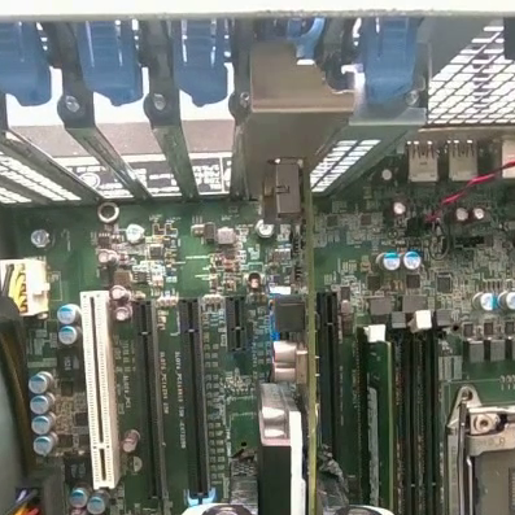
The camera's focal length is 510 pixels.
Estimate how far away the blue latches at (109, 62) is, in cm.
10.9
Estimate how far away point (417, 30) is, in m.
0.108
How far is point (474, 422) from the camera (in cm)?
24.0
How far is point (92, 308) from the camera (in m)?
0.219
